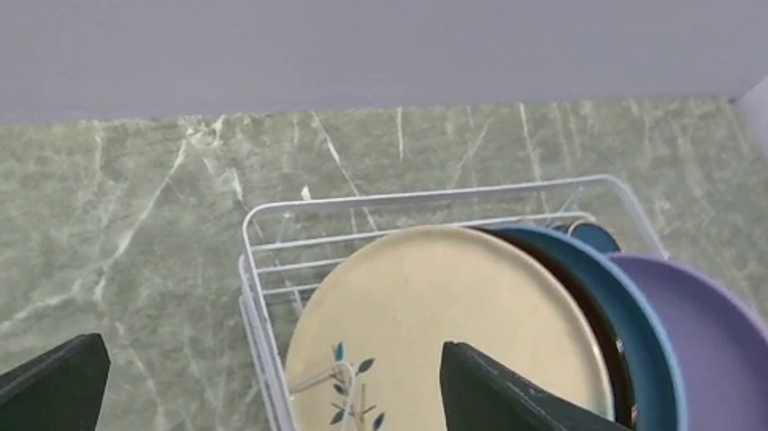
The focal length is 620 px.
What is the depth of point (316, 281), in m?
0.492
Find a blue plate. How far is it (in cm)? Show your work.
Location: (659, 393)
Edge pixels: (548, 229), (686, 430)
Size in pixels = √((686 - 548)² + (430 - 229)²) = 244 px
True size ≈ 11.9 cm
Depth = focal length · true size / size in pixels = 620 · 11.9 / 244 = 30.2 cm
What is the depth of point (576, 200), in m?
0.614
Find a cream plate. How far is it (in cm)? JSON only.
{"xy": [427, 287], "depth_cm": 35.7}
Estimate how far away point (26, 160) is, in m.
0.472
